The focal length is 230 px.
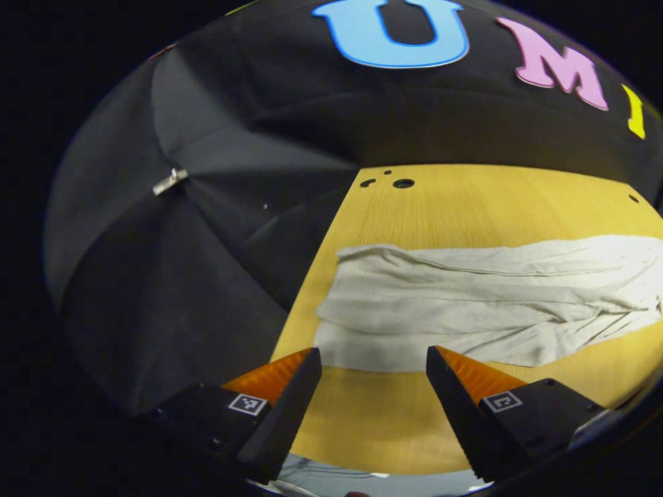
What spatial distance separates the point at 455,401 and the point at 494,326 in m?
0.159

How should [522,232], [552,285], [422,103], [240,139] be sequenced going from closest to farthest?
1. [552,285]
2. [522,232]
3. [422,103]
4. [240,139]

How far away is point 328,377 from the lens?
0.208 meters

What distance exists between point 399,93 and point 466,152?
269 mm

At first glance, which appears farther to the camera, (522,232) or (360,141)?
(360,141)

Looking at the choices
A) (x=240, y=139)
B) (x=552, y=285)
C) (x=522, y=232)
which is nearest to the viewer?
(x=552, y=285)

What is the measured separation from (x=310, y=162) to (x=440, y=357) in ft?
2.204

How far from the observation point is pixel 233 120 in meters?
0.525

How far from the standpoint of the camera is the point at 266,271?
644 millimetres

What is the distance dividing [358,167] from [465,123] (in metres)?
0.365

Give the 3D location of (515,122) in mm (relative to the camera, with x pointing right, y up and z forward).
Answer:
(430, 371, 314)

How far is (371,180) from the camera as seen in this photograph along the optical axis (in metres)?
0.580

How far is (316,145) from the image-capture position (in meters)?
0.603

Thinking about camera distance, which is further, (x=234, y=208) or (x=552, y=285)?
(x=234, y=208)

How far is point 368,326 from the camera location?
0.240 meters

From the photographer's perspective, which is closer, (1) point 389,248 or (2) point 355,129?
(1) point 389,248

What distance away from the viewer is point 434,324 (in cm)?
21.1

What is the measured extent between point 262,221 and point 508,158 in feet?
2.475

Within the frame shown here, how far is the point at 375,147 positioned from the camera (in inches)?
22.57

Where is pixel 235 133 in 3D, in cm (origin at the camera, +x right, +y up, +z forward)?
(-31.2, 38.9, 54.4)

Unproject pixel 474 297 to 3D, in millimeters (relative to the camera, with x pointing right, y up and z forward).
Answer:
(167, -67, 216)

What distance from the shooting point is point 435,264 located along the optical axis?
274mm

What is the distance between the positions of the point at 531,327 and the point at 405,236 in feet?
0.837
